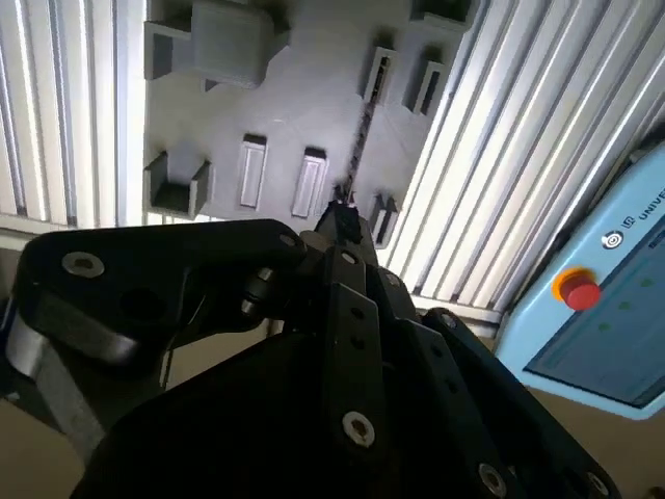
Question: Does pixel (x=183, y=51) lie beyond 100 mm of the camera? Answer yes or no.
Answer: yes

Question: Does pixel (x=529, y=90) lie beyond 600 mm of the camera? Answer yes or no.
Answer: no

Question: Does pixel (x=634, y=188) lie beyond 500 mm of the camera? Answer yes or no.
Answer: no

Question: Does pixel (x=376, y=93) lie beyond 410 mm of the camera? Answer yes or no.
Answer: no

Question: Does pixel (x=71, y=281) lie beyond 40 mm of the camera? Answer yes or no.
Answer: yes

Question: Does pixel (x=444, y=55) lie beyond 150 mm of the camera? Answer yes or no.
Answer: yes

